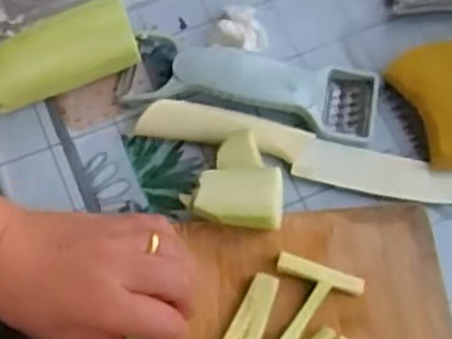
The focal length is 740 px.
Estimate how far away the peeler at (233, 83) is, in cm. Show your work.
Edges: (130, 79), (374, 118)
Real size ≈ 17.6 cm
Size in the image = √((374 - 130)² + (118 - 79)²) = 247 px
Depth = focal length · real size / size in the image = 740 · 17.6 / 247 = 52.7 cm
